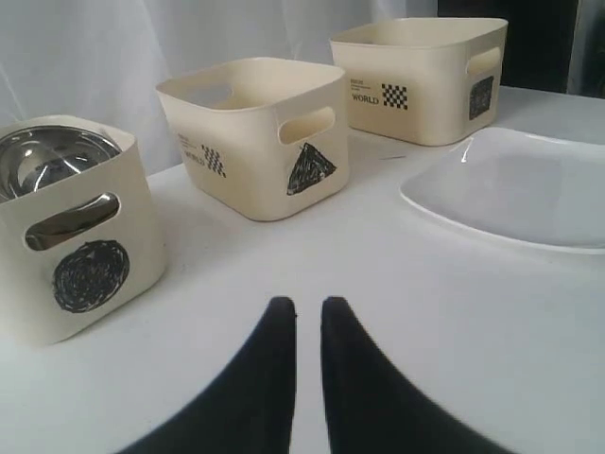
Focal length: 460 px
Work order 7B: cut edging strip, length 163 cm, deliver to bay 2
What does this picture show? A robot gripper faces a white surface with three cream bins along the back and a pale, translucent object on the right.
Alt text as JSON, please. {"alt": "Cream bins marked with black shapes on a white surface, seen past two dark gripper fingers"}
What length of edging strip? 163 cm
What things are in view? Three cream bins, a shiny metal item, a pale translucent item, gripper fingers
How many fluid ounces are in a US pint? There are 16 US fluid ounces in a US pint.
Give me the range from the camera to the circle bin @ column 132, row 228. Use inches. Somewhere near 16.9 inches.
